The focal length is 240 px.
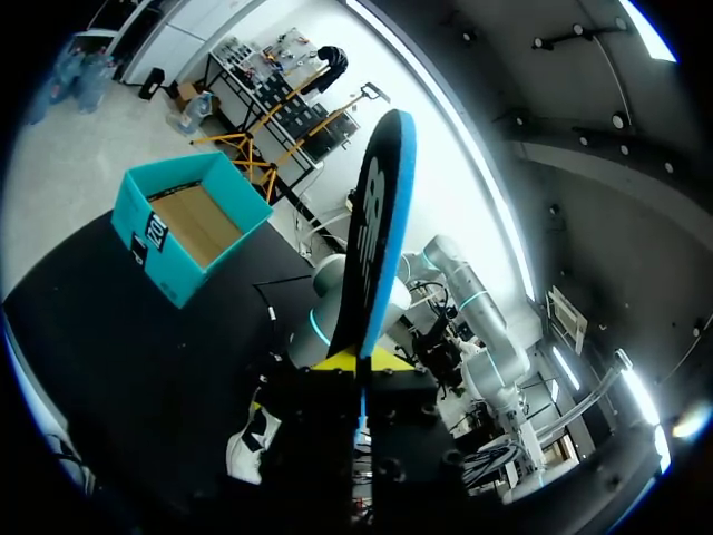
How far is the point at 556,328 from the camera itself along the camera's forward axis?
11.788 feet

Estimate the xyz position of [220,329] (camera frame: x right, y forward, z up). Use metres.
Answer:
(-0.336, 0.470, -0.159)

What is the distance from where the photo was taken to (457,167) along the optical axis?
313.6 cm

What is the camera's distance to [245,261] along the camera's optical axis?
69.2cm

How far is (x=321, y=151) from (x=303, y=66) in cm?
118.2

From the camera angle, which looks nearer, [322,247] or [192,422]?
[192,422]

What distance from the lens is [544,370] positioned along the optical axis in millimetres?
4262

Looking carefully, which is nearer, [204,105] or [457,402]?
[204,105]

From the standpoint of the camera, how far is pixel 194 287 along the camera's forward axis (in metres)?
0.362

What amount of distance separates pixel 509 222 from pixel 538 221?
749 mm

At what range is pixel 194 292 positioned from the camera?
17.01 inches

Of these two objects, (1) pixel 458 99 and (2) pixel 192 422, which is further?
(1) pixel 458 99

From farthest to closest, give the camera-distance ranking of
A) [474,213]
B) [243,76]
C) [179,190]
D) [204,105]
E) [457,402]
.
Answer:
[457,402] > [474,213] > [243,76] > [204,105] > [179,190]

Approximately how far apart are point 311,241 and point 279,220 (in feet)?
1.989

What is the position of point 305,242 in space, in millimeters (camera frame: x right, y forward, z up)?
(-750, 3109, 269)

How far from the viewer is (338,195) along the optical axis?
10.719ft

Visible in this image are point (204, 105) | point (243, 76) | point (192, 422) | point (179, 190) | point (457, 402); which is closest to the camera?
point (192, 422)

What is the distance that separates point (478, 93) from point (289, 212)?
127.16 inches

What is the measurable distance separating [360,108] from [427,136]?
3.347 feet

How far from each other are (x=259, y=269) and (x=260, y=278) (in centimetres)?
3.6

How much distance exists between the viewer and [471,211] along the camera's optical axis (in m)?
3.441

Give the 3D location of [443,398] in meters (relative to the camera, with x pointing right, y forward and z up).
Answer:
(1.659, 3.945, -2.737)

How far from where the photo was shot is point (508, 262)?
3898 mm
